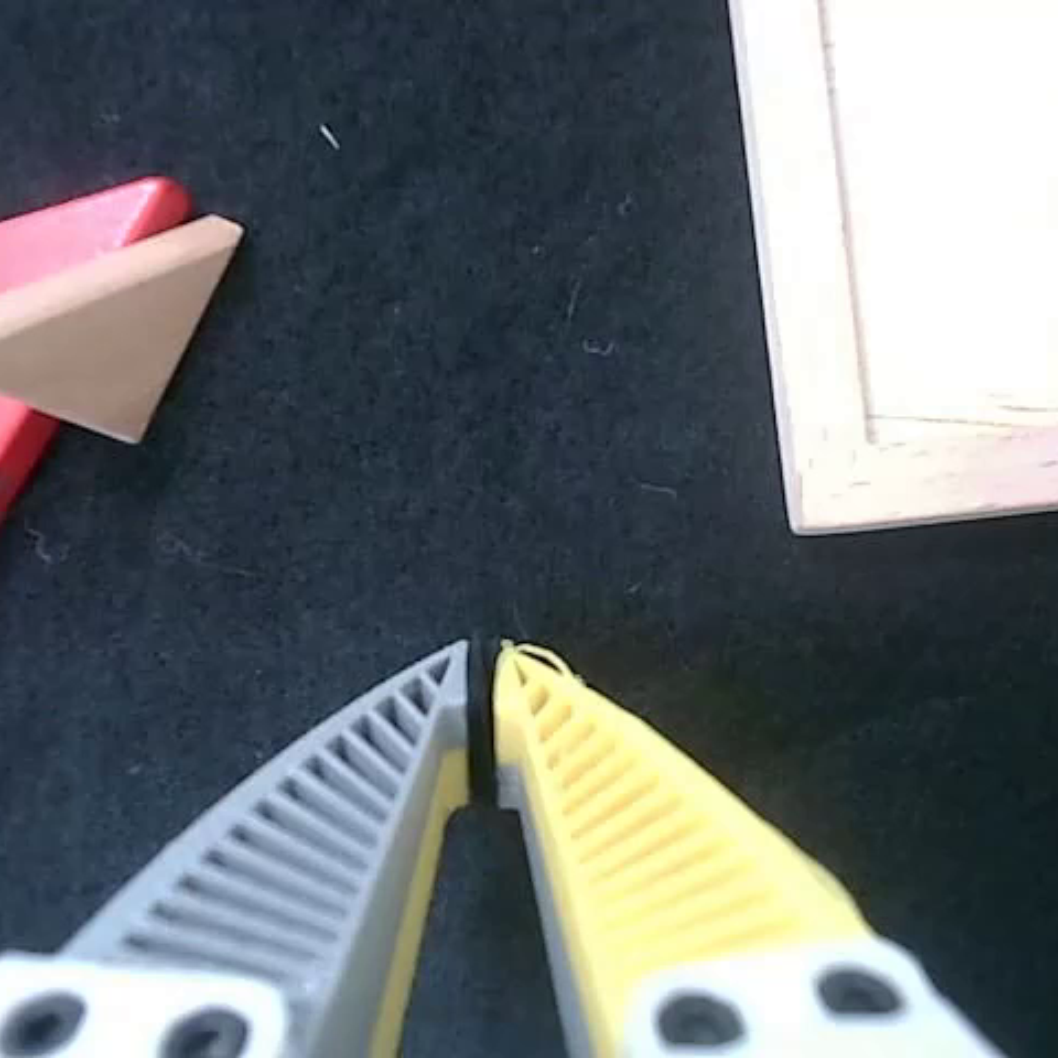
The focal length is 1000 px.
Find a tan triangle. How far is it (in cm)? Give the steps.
Pixel: (84, 342)
Edges: (56, 276), (115, 438)
Apparent span = sqrt((115 - 56)**2 + (438 - 276)**2) = 172 px
Actual span ~ 2.3 cm
Depth = focal length * actual span / apparent span = 1000 * 2.3 / 172 = 13.4 cm
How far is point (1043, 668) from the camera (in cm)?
13.1
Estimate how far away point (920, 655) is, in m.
0.132
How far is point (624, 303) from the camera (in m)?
0.140
